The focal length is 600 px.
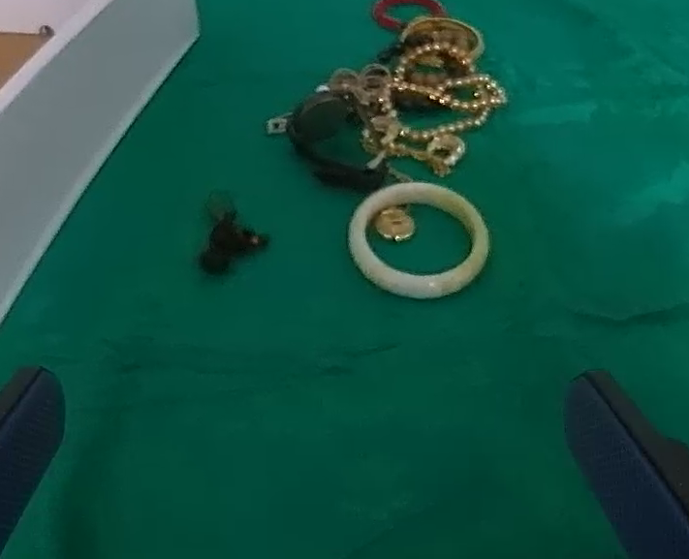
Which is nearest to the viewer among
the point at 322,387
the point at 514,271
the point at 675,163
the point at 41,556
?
the point at 41,556

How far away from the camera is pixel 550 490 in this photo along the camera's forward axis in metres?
0.244

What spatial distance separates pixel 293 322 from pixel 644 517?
0.228 m

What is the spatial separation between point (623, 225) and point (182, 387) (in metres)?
0.271

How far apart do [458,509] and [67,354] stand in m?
0.198

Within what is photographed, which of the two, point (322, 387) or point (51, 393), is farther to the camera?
point (322, 387)

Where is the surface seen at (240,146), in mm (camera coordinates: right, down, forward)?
(-66, -84, 372)

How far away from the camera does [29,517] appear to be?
0.222m

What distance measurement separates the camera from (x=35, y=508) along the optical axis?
0.740 feet

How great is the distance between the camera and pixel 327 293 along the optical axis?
30.6 centimetres

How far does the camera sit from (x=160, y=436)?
0.831 ft

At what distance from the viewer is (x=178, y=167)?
0.359 meters

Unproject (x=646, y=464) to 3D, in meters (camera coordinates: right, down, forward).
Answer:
(0.046, 0.029, 0.081)

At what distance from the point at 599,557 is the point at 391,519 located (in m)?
0.095

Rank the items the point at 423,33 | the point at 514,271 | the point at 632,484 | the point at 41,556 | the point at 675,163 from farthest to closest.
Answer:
the point at 423,33 > the point at 675,163 > the point at 514,271 > the point at 41,556 > the point at 632,484

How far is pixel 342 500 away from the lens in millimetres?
242

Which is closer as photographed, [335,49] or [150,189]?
[150,189]

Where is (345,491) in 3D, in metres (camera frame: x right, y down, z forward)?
(0.001, 0.091, 0.244)

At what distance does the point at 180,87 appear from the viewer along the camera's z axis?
41.1 cm

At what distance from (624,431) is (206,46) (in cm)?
44.5

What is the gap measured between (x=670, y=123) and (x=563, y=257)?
182 millimetres

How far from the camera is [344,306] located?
0.987 ft

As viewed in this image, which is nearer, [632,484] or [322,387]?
[632,484]
